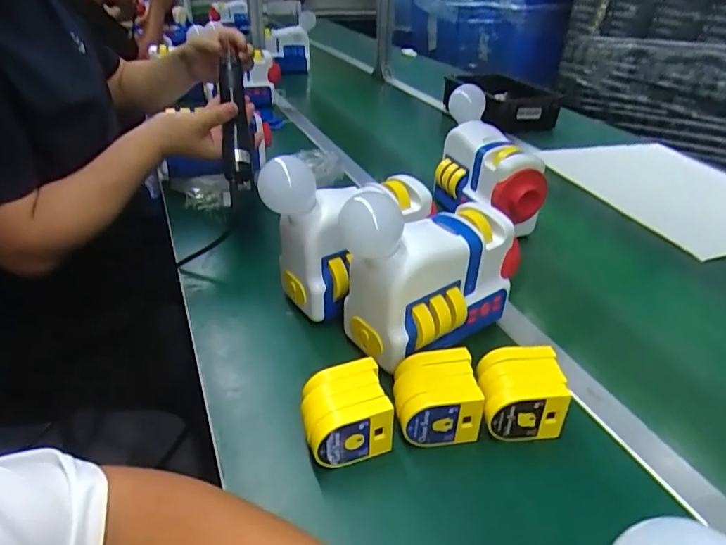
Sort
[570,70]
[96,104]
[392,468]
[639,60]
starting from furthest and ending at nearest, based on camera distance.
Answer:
1. [570,70]
2. [639,60]
3. [96,104]
4. [392,468]

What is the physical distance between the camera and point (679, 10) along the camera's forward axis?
138.0 centimetres

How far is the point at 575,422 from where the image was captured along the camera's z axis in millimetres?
461

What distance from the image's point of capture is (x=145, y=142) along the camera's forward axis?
0.627 meters

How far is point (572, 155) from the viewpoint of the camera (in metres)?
1.142

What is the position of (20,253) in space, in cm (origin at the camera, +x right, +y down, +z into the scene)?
(-42.1, -2.4, 59.9)

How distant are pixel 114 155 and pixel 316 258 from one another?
29.0cm

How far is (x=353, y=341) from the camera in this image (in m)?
0.538

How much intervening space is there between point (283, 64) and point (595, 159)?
3.267 ft

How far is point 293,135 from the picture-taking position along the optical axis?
3.717 feet

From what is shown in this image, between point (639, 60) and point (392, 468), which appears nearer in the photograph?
point (392, 468)

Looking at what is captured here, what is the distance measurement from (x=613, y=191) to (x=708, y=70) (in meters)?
0.445

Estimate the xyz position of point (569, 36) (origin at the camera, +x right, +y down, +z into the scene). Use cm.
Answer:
(66.9, -76.3, 157.9)

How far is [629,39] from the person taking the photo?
56.25 inches

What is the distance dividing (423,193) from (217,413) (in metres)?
0.345

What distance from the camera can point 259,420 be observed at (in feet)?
1.579

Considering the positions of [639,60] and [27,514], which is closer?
[27,514]

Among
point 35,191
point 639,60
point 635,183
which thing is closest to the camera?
point 35,191

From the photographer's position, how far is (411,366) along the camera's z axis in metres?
0.471

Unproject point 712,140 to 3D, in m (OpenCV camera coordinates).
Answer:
(0.864, -0.326, 1.206)

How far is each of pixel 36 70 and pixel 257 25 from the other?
1.207 m

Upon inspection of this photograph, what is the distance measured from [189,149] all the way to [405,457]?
0.488m

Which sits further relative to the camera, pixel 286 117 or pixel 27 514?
pixel 286 117
